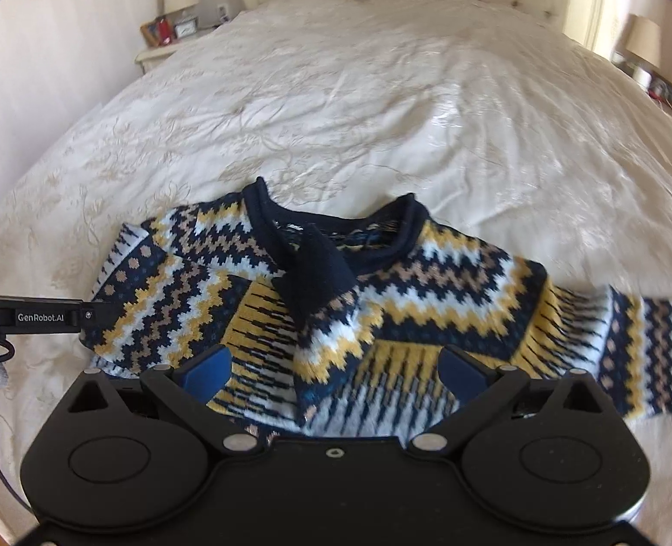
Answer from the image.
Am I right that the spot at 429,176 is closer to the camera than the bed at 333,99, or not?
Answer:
Yes.
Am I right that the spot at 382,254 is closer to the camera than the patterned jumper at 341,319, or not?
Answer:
No.
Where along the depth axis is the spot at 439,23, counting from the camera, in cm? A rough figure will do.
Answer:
About 78 cm.
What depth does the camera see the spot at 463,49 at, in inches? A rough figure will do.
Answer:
About 26 in.
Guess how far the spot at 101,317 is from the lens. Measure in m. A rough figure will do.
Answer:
About 0.23 m.
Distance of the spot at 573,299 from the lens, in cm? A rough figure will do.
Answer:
About 24 cm.
